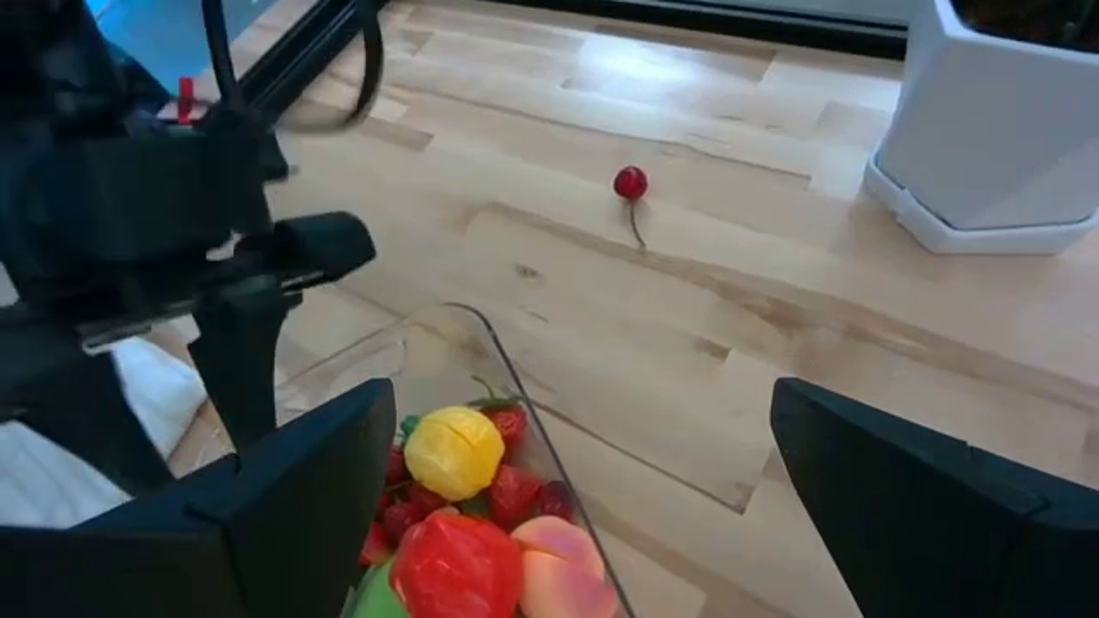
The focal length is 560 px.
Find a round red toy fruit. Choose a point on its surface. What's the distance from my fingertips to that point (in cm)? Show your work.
Where the fingertips would meet: at (601, 400), depth ≈ 10.9 cm
Round red toy fruit: at (455, 577), depth ≈ 24.7 cm
Ahead = object depth − fingertip depth = 24.7 − 10.9 = 13.8 cm
Right of the fingertips ≈ -5.1 cm
Down from the fingertips ≈ 10.3 cm
Total distance = √(ahead² + right² + down²) = √(13.8² + (-5.1)² + 10.3²) = 18.0 cm
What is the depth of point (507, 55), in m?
0.548
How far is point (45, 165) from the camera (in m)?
0.161
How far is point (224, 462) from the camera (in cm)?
7.1
